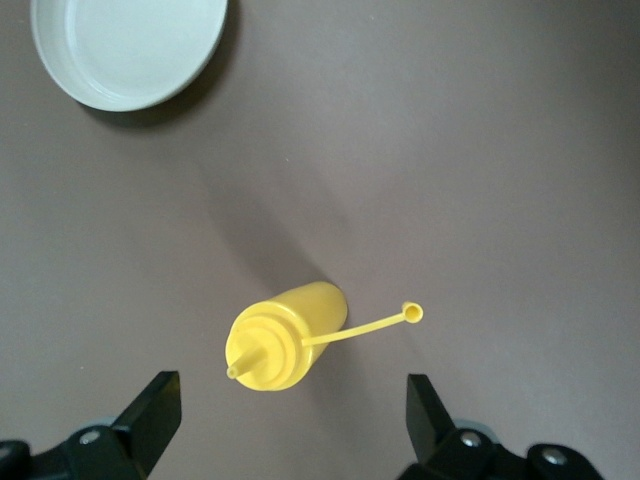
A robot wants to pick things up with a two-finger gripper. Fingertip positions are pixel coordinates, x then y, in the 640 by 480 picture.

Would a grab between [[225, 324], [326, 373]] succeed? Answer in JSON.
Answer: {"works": true}

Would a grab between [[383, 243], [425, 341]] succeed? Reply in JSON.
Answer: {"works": false, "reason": "off_balance"}

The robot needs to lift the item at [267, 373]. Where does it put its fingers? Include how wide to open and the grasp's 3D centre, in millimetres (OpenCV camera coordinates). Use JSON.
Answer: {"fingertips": [[262, 286], [299, 392]], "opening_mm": 61, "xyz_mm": [-23, 53, 210]}

